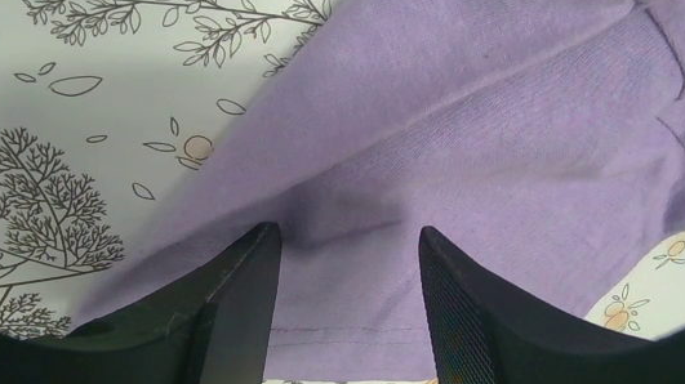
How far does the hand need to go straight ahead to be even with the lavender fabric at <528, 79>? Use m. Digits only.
0.028
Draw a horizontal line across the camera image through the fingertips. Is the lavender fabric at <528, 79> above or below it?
above
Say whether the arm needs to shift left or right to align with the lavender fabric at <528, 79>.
right
